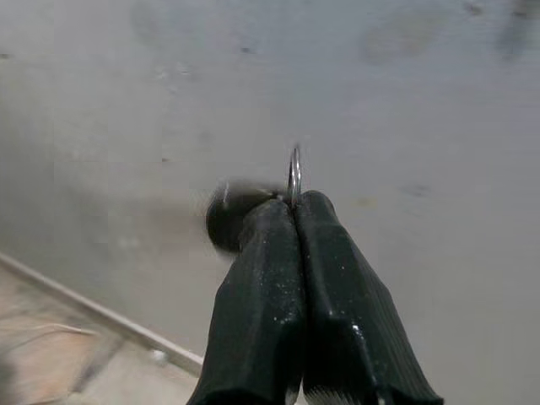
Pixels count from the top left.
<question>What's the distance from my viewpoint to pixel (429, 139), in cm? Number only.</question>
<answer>35.5</answer>
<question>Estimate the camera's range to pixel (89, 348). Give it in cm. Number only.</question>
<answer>98.3</answer>
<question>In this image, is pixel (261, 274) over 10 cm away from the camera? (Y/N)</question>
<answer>N</answer>
